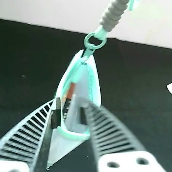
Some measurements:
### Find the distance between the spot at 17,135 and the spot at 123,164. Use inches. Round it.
Best guess: 2 inches.

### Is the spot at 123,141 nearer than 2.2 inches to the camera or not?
no

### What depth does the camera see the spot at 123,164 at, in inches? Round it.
Somewhere near 3 inches.

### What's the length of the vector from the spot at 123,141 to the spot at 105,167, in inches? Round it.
Around 1 inch, point to point.

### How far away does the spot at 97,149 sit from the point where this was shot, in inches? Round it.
4 inches or so.

